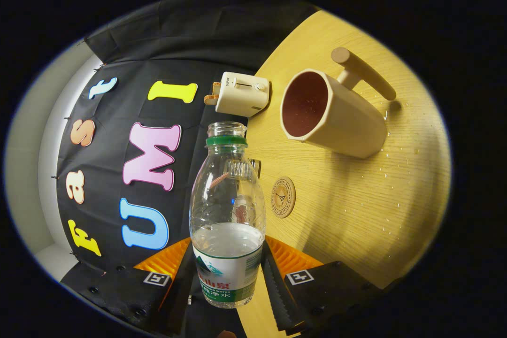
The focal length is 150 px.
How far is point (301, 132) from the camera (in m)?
0.134
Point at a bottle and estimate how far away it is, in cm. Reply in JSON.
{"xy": [227, 212], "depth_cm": 10.0}
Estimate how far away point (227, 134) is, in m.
0.106
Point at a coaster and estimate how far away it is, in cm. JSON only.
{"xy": [283, 189], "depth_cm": 30.0}
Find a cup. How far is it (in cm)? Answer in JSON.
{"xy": [331, 120], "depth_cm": 8.8}
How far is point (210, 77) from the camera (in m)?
0.763
